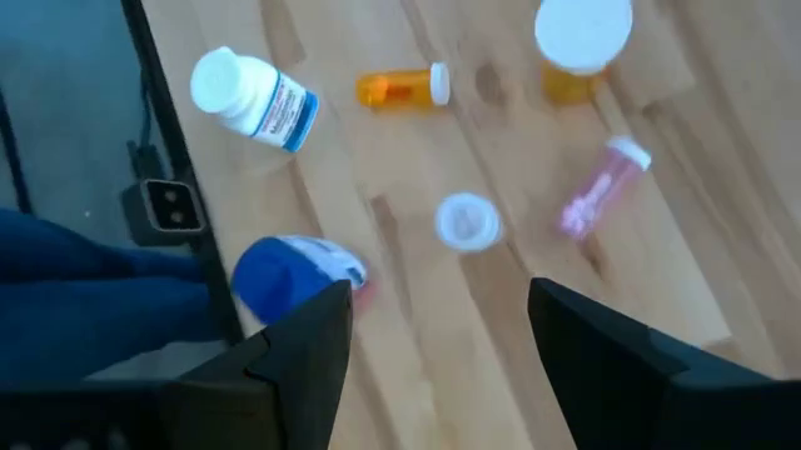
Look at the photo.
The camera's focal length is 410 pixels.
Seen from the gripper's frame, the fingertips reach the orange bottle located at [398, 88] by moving 1.9 cm left, 4.7 cm up and 20.5 cm forward.
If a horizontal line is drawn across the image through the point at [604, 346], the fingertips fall above it.
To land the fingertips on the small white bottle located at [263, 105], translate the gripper 10.5 cm left, 3.8 cm up and 17.2 cm forward.
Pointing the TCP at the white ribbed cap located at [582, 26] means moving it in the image up.
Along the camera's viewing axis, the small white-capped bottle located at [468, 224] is 21.7 cm out.
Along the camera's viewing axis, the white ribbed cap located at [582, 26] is 20.0 cm out.
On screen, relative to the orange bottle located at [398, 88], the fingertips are lower.
